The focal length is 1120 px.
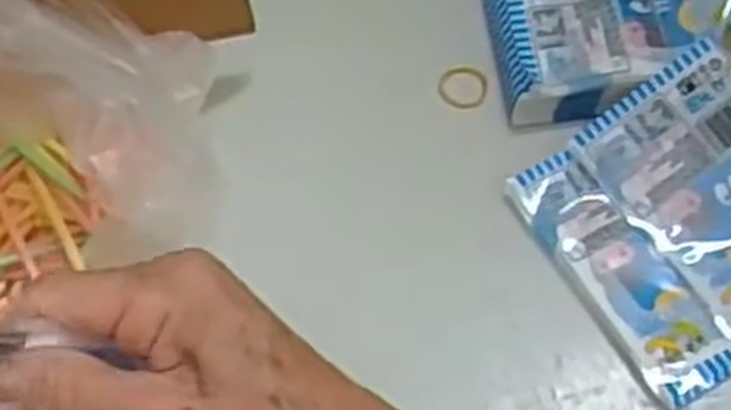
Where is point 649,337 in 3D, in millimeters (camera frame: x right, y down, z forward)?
(106, 49, 425)

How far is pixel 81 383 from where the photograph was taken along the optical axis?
312mm

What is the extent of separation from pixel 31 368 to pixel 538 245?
0.678 ft

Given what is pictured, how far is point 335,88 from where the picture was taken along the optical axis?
47.3 cm

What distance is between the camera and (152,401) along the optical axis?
12.13 inches

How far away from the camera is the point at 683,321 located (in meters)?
0.425

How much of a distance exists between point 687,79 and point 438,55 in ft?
0.341

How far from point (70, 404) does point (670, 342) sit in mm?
223

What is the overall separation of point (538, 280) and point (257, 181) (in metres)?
0.117

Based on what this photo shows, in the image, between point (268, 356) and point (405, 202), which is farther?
point (405, 202)

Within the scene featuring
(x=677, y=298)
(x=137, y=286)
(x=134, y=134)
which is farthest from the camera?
(x=677, y=298)

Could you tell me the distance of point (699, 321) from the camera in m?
0.425

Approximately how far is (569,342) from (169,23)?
0.629 feet

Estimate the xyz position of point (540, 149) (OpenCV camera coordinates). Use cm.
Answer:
(7.1, -2.3, 45.7)

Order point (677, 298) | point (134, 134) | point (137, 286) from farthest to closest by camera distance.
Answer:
point (677, 298)
point (134, 134)
point (137, 286)

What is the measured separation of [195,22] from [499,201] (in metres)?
0.139

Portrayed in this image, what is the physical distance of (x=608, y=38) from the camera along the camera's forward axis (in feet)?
1.492

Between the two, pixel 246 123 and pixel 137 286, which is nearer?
pixel 137 286

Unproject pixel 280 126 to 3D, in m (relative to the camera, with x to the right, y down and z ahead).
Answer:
(-0.035, -0.033, 0.463)

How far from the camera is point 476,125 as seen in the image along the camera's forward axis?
46.7 cm

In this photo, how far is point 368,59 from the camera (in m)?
0.479

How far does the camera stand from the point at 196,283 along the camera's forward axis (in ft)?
1.036

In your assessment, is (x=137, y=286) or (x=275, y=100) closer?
(x=137, y=286)
